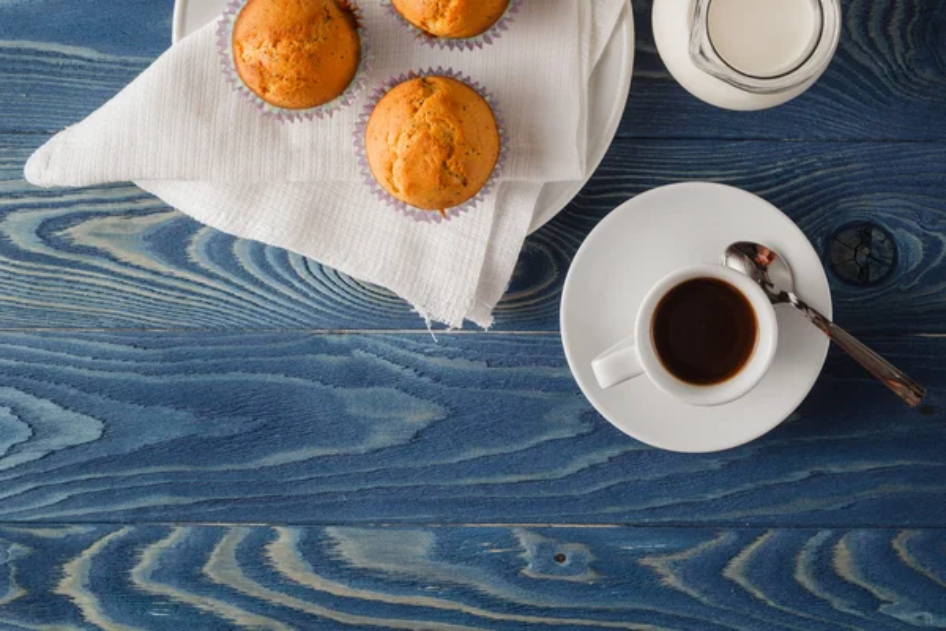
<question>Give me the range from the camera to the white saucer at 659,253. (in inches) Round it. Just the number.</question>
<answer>24</answer>
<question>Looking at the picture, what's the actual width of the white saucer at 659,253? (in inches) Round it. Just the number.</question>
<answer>5</answer>
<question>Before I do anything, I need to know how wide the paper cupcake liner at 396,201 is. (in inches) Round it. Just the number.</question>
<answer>3</answer>
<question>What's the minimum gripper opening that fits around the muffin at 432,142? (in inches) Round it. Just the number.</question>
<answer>2</answer>
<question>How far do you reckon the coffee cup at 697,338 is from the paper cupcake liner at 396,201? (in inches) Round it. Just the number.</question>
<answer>6</answer>
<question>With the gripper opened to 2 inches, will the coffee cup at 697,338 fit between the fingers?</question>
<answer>No</answer>
